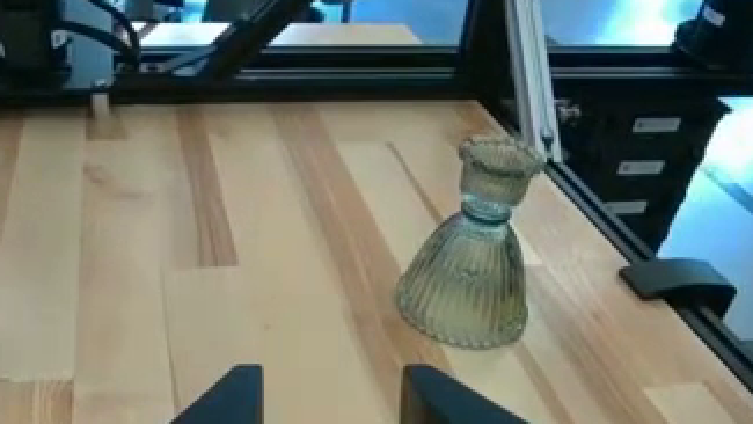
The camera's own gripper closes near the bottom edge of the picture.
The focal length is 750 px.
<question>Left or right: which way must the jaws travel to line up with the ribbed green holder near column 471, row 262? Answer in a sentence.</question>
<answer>The ribbed green holder near column 471, row 262 is positioned to the gripper's right.</answer>
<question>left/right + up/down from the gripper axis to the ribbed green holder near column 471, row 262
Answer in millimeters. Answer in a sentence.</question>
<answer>To center the ribbed green holder near column 471, row 262 on the tool axis, the gripper moves 89 mm to the right and 67 mm down.</answer>
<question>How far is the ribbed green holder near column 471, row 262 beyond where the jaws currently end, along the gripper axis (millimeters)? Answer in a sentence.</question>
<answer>To be level with the ribbed green holder near column 471, row 262, the gripper must still advance 257 mm.</answer>
